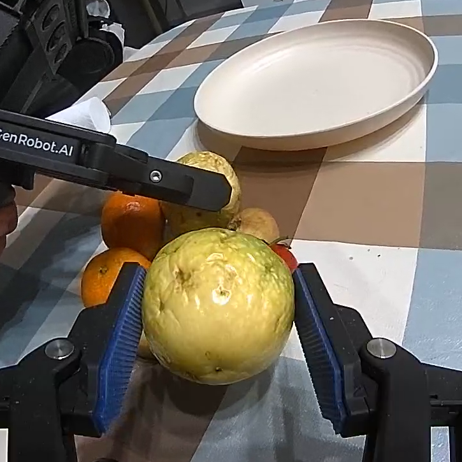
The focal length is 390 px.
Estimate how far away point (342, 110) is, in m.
0.285
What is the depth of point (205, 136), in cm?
33.1
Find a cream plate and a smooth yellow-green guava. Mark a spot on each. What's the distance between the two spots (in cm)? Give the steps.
Cream plate: pixel (322, 84), depth ≈ 32.4 cm
Smooth yellow-green guava: pixel (219, 303), depth ≈ 10.0 cm
Gap across the image ≈ 14.6 cm
Depth gap = 32.4 − 10.0 = 22.4 cm
Distance = √(gap across the image² + depth gap²) = √(14.6² + 22.4²) = 26.7 cm
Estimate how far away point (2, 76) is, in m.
0.160
